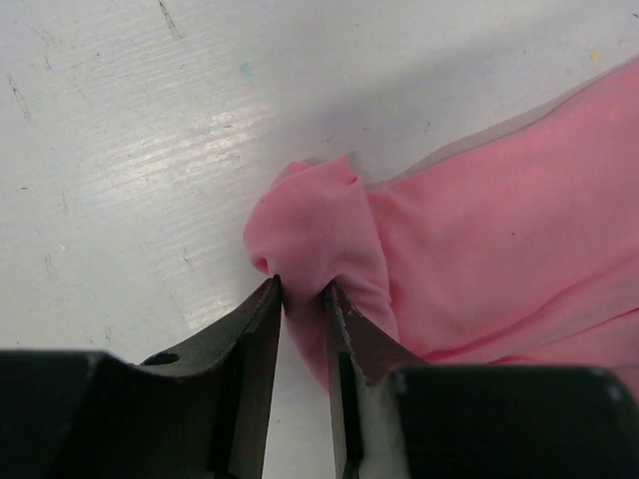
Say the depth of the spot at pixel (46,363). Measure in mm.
The camera is 33 millimetres from the spot at pixel (46,363).

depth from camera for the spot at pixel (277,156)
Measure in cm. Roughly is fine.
I'd say 16 centimetres.

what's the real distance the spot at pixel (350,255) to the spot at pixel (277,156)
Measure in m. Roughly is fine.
roughly 0.05 metres

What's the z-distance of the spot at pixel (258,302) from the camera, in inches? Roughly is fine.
The depth is 5 inches.

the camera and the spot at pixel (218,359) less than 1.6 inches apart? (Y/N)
N

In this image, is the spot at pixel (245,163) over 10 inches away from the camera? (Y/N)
N

